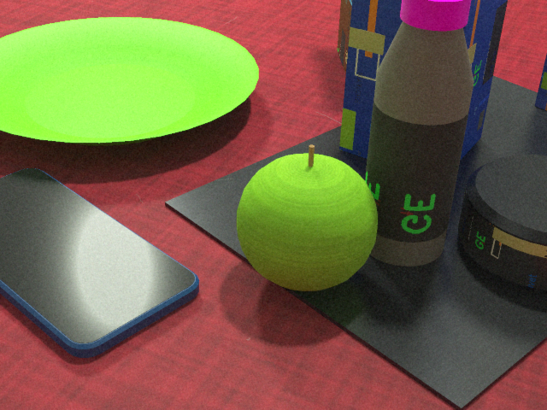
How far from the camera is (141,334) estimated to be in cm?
36.7

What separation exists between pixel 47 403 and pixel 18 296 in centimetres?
6.3

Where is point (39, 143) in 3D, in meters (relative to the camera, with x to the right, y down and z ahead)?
(-0.148, -0.039, 0.511)

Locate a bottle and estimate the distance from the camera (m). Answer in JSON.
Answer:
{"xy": [419, 130], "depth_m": 0.369}

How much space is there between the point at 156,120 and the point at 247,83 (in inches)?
2.58

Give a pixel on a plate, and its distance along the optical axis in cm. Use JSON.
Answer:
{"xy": [119, 79], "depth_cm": 58.3}

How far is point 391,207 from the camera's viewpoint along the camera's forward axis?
1.298ft

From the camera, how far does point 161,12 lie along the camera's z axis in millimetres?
712

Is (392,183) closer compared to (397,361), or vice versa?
(397,361)

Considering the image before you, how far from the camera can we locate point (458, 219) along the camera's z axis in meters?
0.45

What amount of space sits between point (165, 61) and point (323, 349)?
316 mm

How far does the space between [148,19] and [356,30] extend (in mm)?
225

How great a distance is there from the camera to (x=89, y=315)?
364 mm

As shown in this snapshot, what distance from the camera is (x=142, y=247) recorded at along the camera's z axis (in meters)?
0.41

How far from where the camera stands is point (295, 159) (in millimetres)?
377

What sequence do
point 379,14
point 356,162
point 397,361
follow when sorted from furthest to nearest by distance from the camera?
point 356,162, point 379,14, point 397,361

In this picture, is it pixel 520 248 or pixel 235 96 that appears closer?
pixel 520 248

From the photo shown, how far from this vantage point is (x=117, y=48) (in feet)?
2.02

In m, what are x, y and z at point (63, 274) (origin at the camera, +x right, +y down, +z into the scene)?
(-0.101, 0.033, 0.388)
